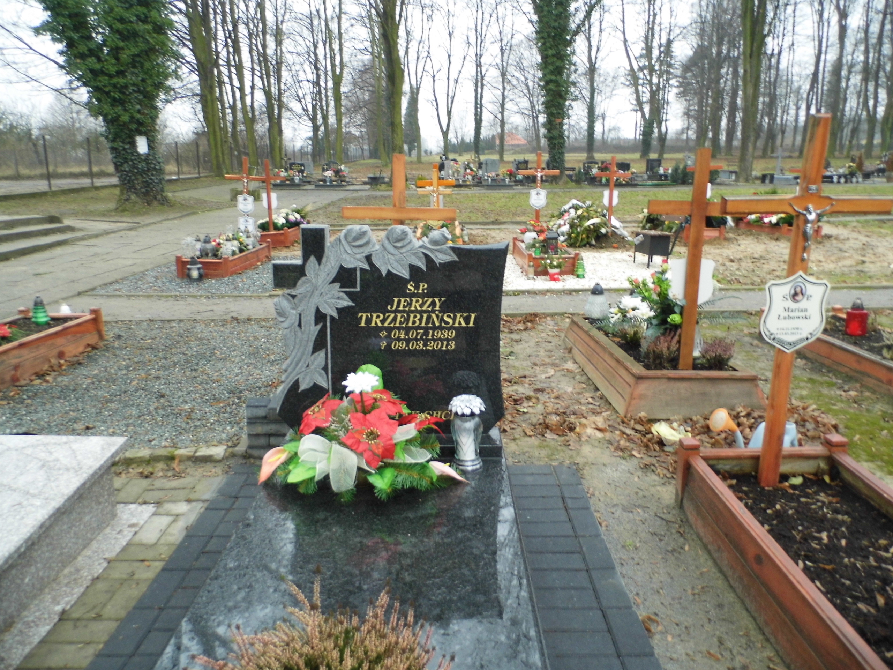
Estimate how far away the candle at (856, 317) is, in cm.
450.0
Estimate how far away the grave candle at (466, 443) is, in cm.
259.5
